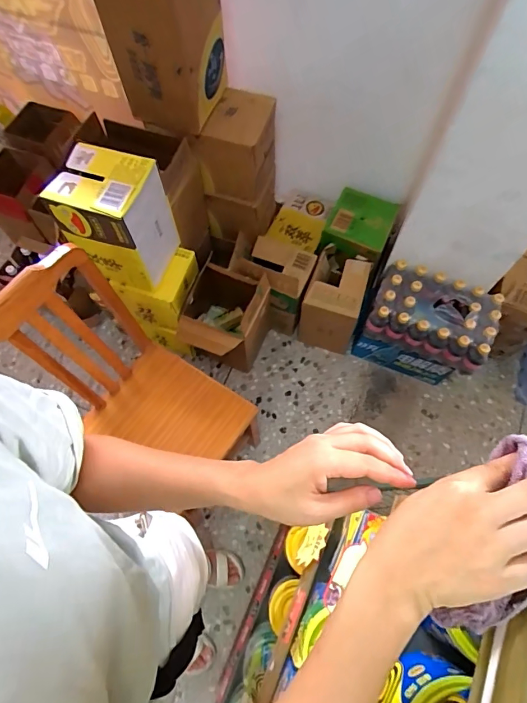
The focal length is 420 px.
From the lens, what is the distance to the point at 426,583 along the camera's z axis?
28.9 cm

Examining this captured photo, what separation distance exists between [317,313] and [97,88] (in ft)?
3.258

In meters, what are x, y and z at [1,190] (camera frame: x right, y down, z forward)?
(-0.820, -0.502, 1.314)

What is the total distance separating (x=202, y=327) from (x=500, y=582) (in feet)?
3.544

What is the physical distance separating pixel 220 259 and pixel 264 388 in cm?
50.7

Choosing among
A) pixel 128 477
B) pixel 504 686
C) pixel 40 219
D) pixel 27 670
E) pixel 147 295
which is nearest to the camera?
pixel 27 670

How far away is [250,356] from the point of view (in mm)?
1560

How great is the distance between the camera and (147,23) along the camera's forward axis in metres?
0.850

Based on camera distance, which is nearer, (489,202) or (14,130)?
(489,202)

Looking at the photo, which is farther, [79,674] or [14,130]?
[14,130]

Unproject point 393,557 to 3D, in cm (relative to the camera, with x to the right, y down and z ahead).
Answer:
(9.3, 14.7, 30.0)

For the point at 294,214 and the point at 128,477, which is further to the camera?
the point at 294,214

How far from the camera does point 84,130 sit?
1.209m

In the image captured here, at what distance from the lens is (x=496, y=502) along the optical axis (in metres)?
0.285

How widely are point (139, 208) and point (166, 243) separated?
0.137 m

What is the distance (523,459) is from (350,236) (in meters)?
1.195

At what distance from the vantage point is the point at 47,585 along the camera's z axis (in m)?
0.262

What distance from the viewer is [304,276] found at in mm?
1385

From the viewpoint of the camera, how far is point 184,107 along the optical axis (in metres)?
1.043

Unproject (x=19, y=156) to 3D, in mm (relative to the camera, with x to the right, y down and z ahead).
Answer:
(-799, -639, 1375)

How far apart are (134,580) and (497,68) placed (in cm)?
105.3

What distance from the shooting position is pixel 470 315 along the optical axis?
4.016 feet

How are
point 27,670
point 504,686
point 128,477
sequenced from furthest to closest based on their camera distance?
point 128,477, point 504,686, point 27,670
